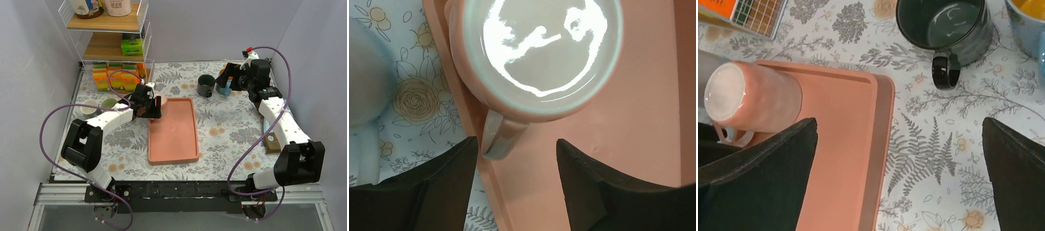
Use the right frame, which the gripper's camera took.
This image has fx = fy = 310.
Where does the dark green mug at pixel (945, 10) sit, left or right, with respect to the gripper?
Right.

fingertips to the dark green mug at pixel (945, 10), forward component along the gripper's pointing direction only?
~9.2 in.

